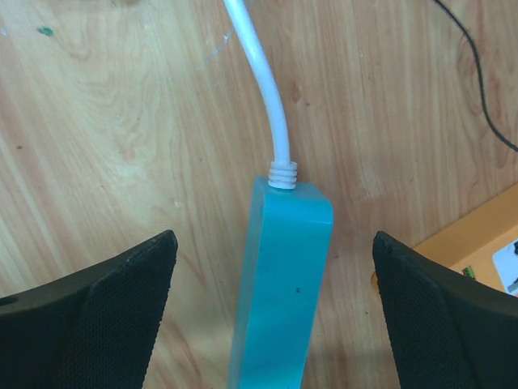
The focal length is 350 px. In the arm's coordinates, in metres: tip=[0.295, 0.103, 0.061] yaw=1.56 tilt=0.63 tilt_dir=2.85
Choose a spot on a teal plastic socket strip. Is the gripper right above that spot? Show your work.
Teal plastic socket strip: pixel (279, 275)
Spot straight below the gripper: (273, 238)
Offset right in the image ≈ 0.002 m
Offset up in the image ≈ -0.015 m
Image right, in the arm's axes = (cos(yaw), sin(yaw)) = (cos(1.56), sin(1.56)) = (0.011, 1.000)
Image up, in the arm's axes = (-sin(yaw), cos(yaw)) = (-1.000, 0.011)
Move = offset right · image right + offset up · image up = 0.002 · (0.011, 1.000) + (-0.015) · (-1.000, 0.011) = (0.015, 0.002) m
Goal = tip + move = (0.295, 0.103) + (0.015, 0.002) = (0.310, 0.105) m
Length of the move = √(0.015² + 0.002²) = 0.015 m
Lined up (within 0.02 m)? 0.015 < 0.02, so yes
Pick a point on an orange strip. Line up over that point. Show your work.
Orange strip: pixel (506, 219)
Spot straight below the gripper: (273, 238)
Offset right in the image ≈ 0.134 m
Offset up in the image ≈ -0.008 m, after correcting for the viewing angle (in raw pixels, the point is above the landing spot)
Image right, in the arm's axes = (cos(yaw), sin(yaw)) = (cos(1.56), sin(1.56)) = (0.011, 1.000)
Image up, in the arm's axes = (-sin(yaw), cos(yaw)) = (-1.000, 0.011)
Move = offset right · image right + offset up · image up = 0.134 · (0.011, 1.000) + (-0.008) · (-1.000, 0.011) = (0.009, 0.134) m
Goal = tip + move = (0.295, 0.103) + (0.009, 0.134) = (0.304, 0.237) m
Length of the move = √(0.009² + 0.134²) = 0.134 m
Lined up already (within 0.02 m)? 0.134 ≥ 0.02, so no
